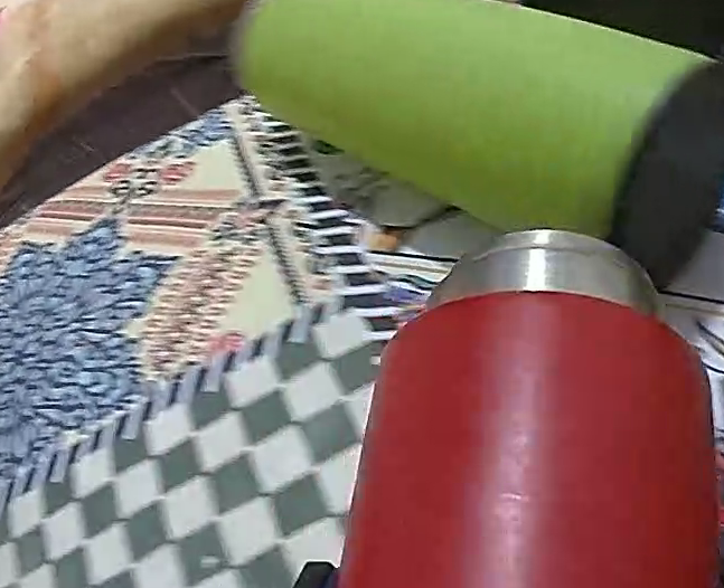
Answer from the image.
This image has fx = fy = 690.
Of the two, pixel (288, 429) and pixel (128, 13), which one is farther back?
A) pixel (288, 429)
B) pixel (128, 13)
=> B
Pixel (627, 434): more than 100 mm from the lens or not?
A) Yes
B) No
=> B
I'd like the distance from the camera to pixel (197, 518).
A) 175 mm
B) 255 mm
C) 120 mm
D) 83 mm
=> A
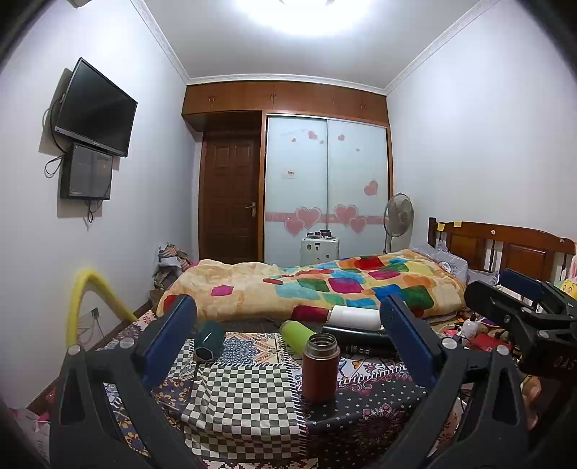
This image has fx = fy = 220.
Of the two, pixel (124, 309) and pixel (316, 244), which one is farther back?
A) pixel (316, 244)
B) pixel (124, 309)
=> A
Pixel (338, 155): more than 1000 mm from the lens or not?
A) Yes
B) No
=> A
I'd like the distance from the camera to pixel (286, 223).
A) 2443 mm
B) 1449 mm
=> A
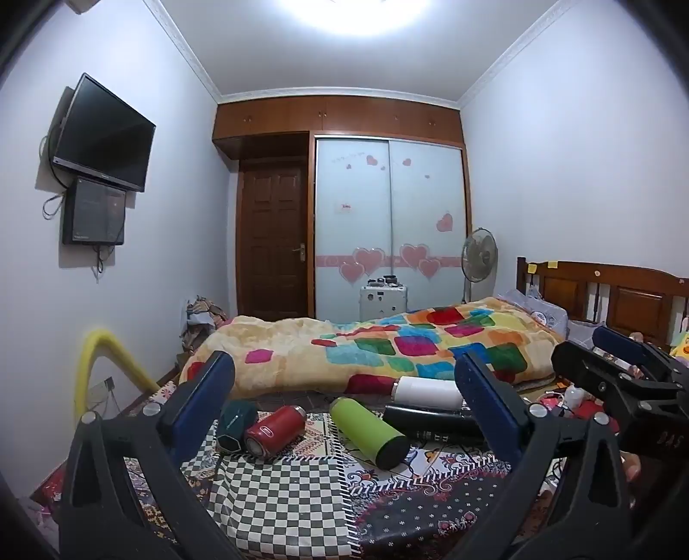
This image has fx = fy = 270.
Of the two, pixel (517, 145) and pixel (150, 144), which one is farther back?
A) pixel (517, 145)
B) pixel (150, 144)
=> A
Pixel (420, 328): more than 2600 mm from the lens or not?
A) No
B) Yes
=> A
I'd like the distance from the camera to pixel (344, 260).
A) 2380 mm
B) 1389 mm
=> A
